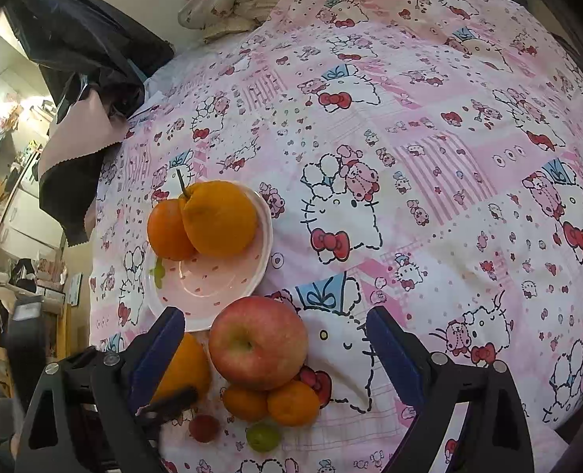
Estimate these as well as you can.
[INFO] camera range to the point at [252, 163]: 32.5 cm.
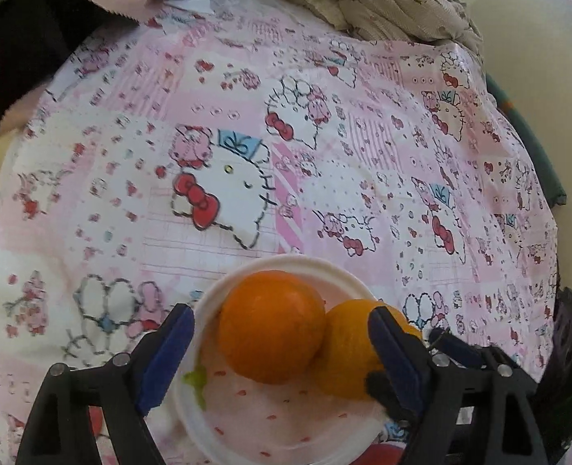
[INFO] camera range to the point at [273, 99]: 30.7 cm.
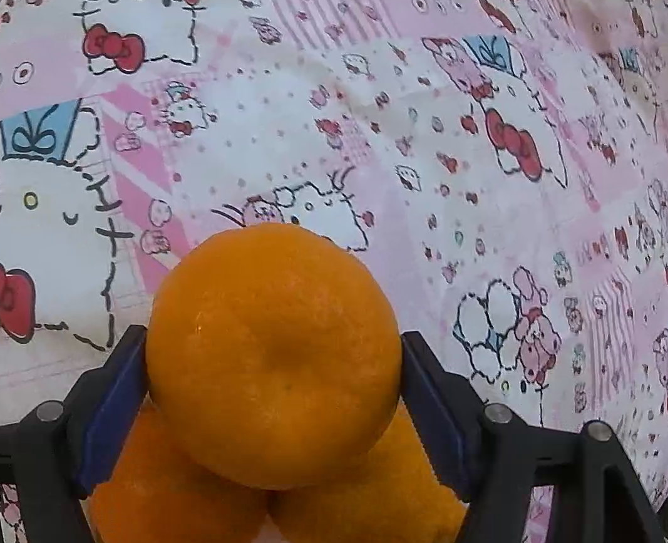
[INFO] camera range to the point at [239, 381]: 9.1 cm.
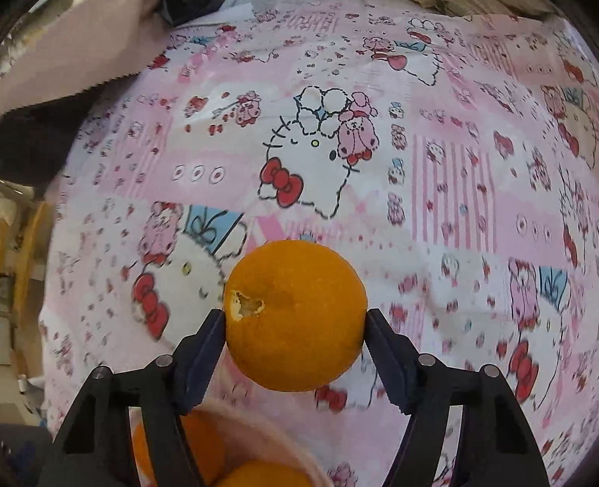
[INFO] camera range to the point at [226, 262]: 17.9 cm.
